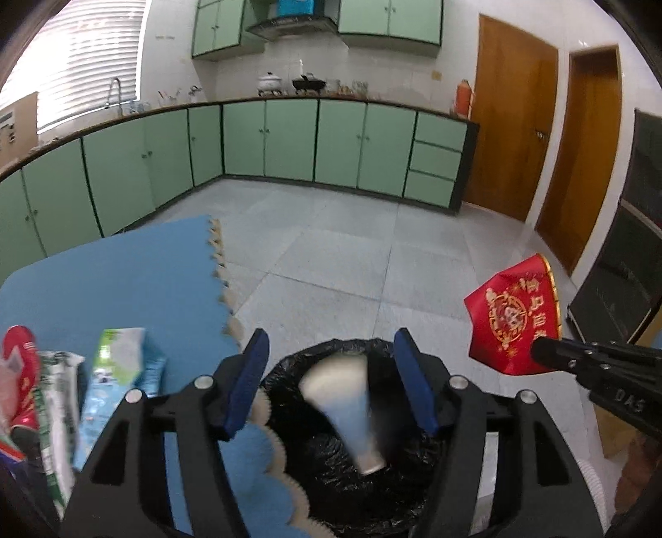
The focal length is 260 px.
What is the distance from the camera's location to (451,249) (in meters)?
1.41

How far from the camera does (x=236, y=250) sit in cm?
122.7

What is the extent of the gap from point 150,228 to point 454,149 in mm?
1915

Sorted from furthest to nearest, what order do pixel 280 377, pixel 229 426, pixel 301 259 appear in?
pixel 301 259 → pixel 280 377 → pixel 229 426

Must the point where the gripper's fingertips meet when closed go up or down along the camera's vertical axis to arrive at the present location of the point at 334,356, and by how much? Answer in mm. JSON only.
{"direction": "down", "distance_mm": 113}

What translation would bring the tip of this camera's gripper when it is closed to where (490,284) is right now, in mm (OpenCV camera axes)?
(115, -26, 31)

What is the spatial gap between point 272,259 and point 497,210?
2.34 m

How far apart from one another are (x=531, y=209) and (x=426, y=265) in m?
1.92

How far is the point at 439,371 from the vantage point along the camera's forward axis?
3.19 inches

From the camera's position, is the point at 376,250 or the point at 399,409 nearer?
the point at 399,409

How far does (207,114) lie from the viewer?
5.536 ft

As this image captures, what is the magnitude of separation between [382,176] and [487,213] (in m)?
1.13

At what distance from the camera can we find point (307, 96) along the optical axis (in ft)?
5.42

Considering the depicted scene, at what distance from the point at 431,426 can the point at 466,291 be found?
1.21 m

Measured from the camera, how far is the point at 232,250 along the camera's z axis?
122.4cm

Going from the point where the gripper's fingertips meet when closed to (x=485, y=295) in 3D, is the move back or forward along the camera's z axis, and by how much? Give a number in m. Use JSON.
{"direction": "forward", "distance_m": 0.028}

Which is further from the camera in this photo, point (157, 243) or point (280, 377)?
point (280, 377)

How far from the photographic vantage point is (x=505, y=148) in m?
1.86

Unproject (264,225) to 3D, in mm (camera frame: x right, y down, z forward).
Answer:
(-413, -277, 1466)

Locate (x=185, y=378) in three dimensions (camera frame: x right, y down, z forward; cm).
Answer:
(-10.4, 7.5, 14.5)

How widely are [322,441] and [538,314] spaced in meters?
0.53

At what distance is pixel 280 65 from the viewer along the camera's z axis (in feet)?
6.37

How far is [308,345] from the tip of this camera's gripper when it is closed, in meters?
0.71

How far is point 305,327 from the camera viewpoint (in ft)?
2.85

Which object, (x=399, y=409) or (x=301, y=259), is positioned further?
(x=301, y=259)

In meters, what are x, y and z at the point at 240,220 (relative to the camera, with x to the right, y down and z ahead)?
(-0.590, -0.323, 1.507)

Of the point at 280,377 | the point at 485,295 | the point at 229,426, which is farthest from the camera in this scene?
the point at 280,377
